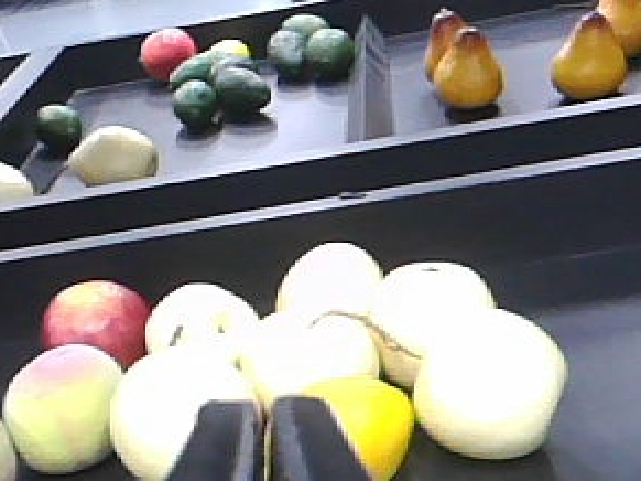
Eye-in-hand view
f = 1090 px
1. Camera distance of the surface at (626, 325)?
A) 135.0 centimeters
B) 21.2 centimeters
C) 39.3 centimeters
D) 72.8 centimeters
D
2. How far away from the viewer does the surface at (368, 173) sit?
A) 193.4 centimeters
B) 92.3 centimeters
B
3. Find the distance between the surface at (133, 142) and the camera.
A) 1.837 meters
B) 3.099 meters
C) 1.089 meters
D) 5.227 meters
C
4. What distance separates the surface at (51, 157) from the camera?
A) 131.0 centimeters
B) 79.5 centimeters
A
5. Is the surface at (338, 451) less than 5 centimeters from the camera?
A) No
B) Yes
A
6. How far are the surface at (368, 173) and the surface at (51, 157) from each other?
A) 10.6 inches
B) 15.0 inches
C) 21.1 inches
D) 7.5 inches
C
